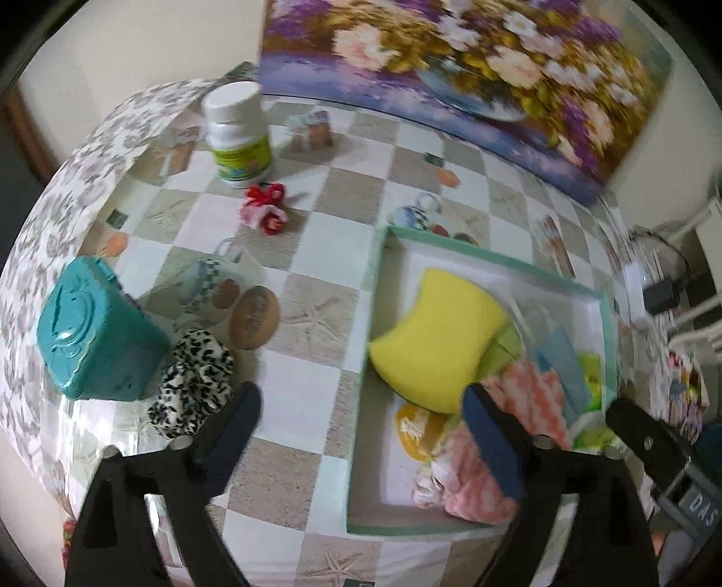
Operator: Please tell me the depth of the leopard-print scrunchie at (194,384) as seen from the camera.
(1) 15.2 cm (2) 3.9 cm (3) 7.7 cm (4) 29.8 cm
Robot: 1
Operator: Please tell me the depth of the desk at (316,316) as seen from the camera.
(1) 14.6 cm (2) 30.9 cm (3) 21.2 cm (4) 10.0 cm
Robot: 3
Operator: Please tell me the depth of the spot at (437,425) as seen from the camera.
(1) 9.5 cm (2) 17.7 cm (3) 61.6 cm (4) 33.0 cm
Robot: 2
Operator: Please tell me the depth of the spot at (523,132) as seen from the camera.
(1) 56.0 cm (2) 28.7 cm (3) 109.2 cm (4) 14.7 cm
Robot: 2
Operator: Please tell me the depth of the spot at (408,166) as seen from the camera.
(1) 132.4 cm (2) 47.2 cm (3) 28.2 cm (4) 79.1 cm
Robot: 3
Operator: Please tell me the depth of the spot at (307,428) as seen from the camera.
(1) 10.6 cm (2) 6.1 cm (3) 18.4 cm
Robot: 3
